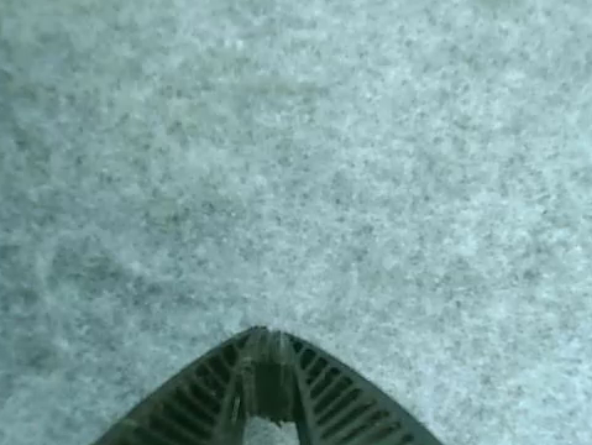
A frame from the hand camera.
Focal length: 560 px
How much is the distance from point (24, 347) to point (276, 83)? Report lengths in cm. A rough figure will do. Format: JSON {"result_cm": 8}
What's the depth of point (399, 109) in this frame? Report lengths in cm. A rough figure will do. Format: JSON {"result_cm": 14}
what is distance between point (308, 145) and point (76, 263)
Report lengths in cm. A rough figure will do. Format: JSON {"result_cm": 6}
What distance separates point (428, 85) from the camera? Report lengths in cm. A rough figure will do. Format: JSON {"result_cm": 14}
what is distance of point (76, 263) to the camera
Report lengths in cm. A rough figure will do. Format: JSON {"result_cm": 13}
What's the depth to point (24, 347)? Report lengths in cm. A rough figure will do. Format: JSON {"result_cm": 12}
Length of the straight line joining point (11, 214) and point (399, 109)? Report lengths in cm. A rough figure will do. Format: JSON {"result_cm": 9}
